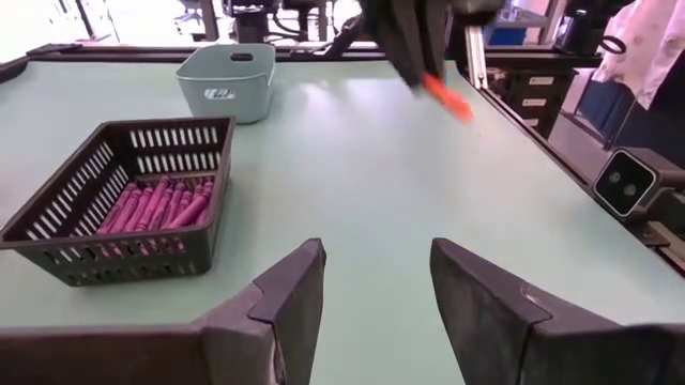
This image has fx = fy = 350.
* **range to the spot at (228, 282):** 23.3 centimetres
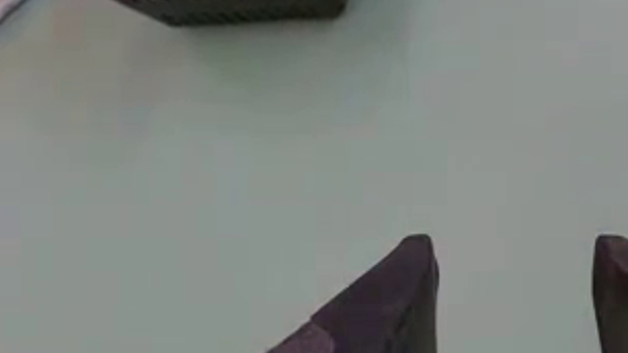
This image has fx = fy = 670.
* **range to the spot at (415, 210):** 24.5 centimetres
